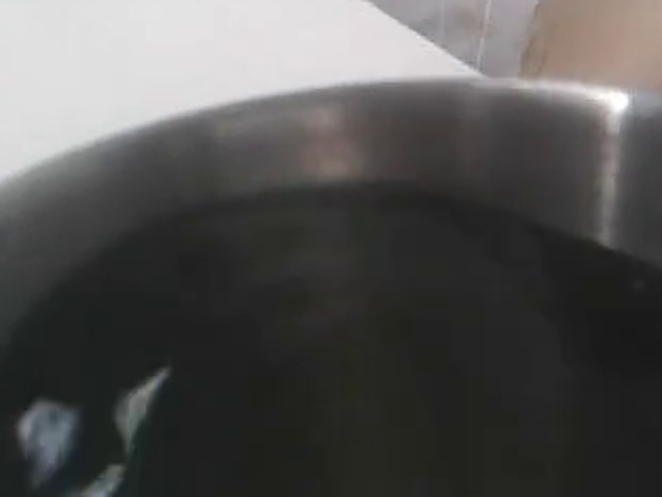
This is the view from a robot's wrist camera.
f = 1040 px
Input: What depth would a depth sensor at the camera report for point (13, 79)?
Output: Around 21.6 inches
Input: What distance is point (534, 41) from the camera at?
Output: Around 25.2 inches
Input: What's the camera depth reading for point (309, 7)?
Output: Around 25.1 inches
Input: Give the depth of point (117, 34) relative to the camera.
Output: Around 23.3 inches
